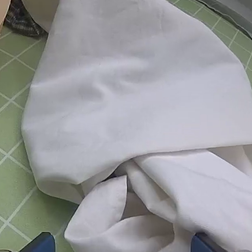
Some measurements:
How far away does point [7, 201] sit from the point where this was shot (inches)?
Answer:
Approx. 8.9 inches.
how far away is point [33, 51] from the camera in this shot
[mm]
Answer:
Approx. 331 millimeters.
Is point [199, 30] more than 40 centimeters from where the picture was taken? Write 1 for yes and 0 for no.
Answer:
0
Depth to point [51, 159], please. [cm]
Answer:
Approx. 19.6 centimeters.
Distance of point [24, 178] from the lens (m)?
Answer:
Approx. 0.244 meters.
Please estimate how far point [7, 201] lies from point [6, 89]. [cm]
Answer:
Approx. 12.0 centimeters.
